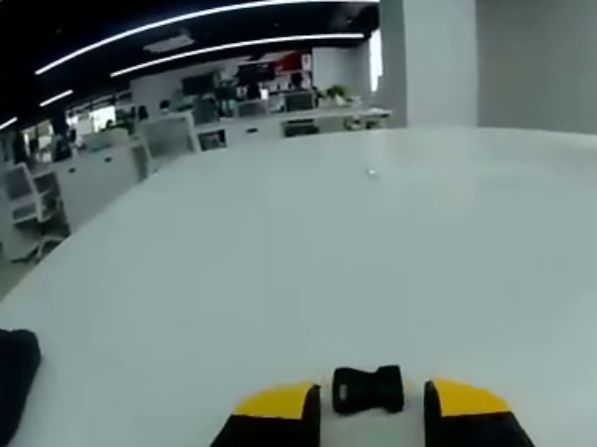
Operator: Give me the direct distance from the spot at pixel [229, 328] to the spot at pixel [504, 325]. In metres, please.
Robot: It's about 0.15 meters.
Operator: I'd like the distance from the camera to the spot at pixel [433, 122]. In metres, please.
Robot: Estimated at 2.61 meters.
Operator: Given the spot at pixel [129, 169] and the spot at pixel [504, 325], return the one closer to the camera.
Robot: The spot at pixel [504, 325] is the nearer one.
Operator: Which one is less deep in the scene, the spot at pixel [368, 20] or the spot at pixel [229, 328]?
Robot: Closer: the spot at pixel [229, 328]
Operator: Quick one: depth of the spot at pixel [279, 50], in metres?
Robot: 4.95 meters.
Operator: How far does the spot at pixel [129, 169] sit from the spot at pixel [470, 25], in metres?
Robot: They're about 3.17 meters apart.
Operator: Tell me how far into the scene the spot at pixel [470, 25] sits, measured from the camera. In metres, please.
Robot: The spot at pixel [470, 25] sits about 2.27 meters away.
